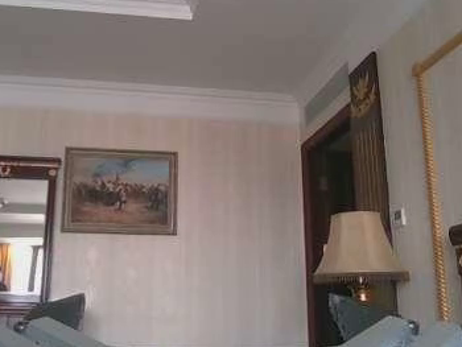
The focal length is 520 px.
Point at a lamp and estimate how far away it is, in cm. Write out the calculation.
Pixel: (358, 255)
Edge pixels: (314, 275), (387, 238)
Size in pixels = √((387 - 314)² + (275 - 238)²) = 82 px
Physical size ≈ 36.9 cm
Depth = focal length × physical size / size in pixels = 520 × 36.9 / 82 = 234.0 cm
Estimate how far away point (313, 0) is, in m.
2.768
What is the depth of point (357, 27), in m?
2.927
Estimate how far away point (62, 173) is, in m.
3.568
